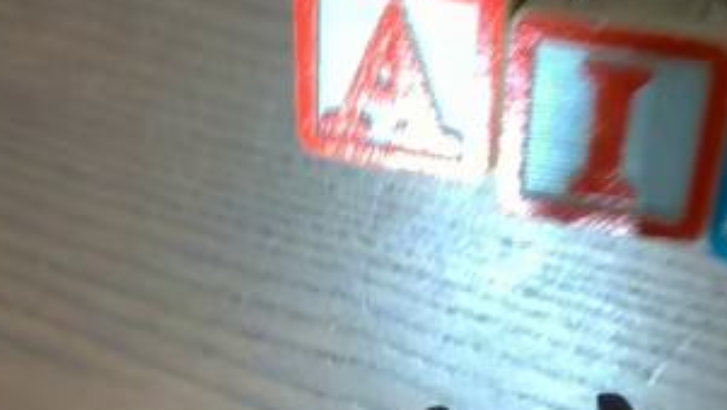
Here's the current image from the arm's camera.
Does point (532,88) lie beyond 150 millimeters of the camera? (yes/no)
No
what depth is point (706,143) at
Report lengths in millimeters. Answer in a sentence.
It's 94 millimeters away.
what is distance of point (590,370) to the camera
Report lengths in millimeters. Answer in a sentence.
That's 151 millimeters.
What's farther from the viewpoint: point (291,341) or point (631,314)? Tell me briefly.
Point (291,341), by depth.
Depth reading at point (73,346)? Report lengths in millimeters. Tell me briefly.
Roughly 202 millimeters.
